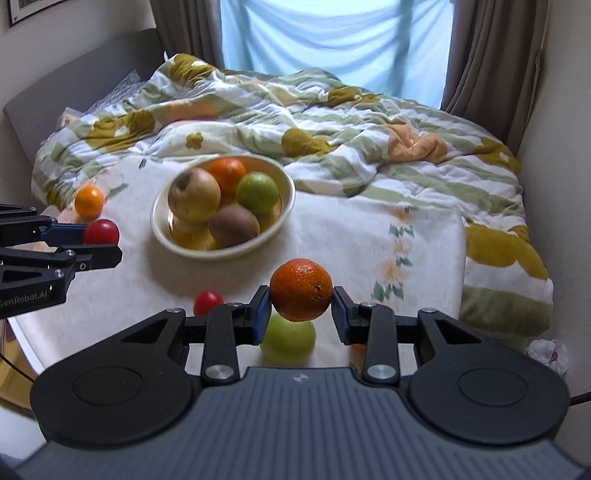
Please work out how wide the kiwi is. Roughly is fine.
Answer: roughly 5 cm
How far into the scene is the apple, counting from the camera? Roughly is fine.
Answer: The camera is 31 cm from the apple.
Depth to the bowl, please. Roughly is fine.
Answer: The bowl sits about 35 cm away.
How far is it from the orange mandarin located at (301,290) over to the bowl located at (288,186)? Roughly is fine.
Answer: Approximately 24 cm.
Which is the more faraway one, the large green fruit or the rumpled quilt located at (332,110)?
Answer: The rumpled quilt is the more distant one.
